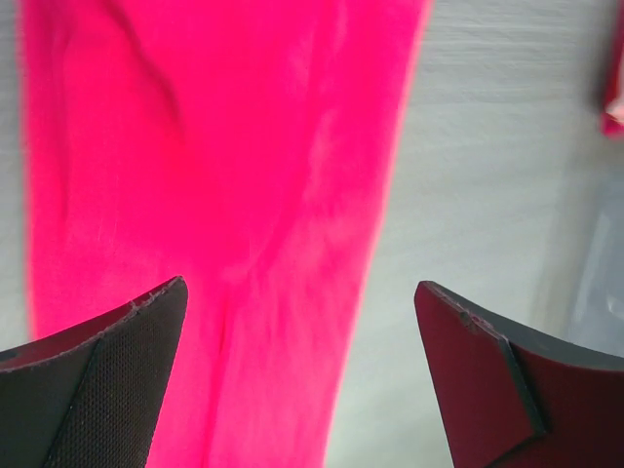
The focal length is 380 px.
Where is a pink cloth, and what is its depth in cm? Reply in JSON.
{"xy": [211, 138], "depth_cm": 21.5}
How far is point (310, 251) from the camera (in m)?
0.269
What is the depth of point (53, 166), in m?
0.185
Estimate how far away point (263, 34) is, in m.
0.210
